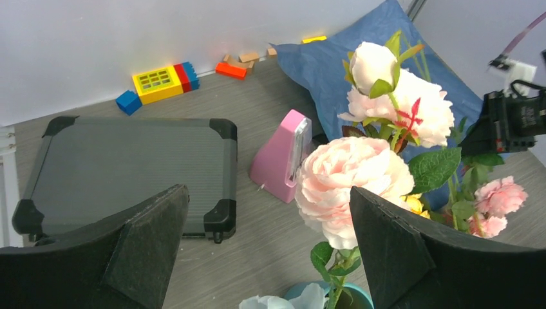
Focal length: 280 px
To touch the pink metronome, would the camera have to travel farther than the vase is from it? Yes
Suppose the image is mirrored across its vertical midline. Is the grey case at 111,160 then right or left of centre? Right
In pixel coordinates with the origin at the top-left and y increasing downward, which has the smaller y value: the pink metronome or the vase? The pink metronome
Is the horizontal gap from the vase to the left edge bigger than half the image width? Yes
